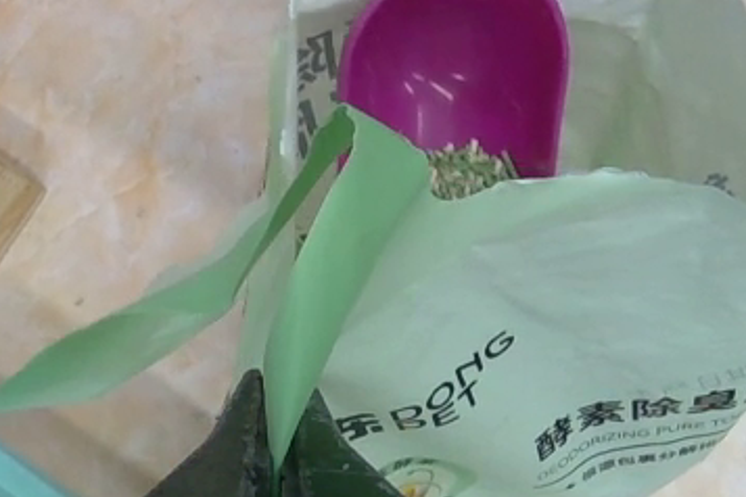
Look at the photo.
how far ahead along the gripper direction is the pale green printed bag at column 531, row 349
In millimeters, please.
17mm.

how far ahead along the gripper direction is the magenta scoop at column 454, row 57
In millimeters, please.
97mm.

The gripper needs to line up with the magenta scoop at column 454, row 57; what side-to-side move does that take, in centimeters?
Right: 4.3cm.

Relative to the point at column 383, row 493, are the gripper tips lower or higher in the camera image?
Higher.

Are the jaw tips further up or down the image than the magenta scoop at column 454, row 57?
Down.

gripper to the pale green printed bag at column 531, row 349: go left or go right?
Right.

